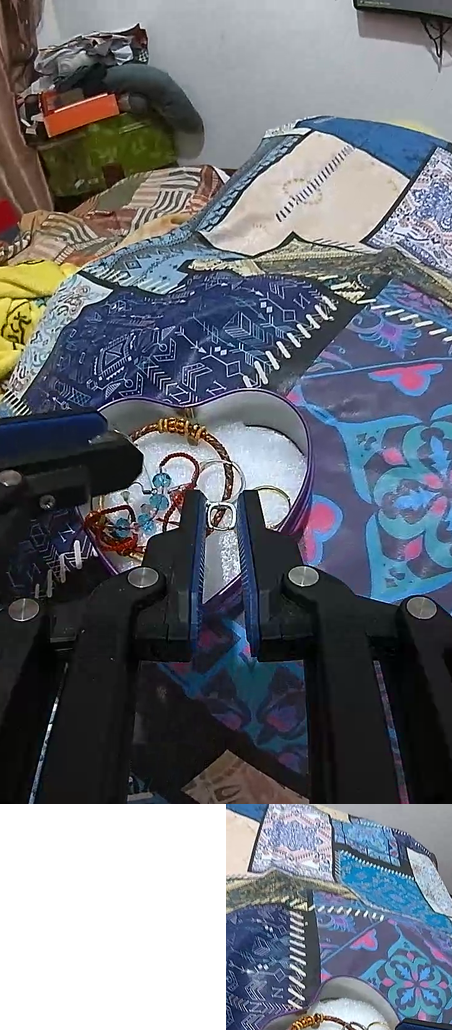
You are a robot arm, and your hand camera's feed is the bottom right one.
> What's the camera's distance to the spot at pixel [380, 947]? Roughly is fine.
10 inches
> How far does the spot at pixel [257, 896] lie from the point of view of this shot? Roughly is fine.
12 inches
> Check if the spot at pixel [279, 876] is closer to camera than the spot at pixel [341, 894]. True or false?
False
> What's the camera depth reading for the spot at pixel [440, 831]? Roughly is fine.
62 inches
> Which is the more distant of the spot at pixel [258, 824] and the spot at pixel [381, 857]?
The spot at pixel [381, 857]
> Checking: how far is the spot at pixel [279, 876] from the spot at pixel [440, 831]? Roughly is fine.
59 inches
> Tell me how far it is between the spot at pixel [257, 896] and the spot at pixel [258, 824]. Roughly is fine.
12 inches
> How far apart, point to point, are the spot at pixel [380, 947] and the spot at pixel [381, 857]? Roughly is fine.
17 inches
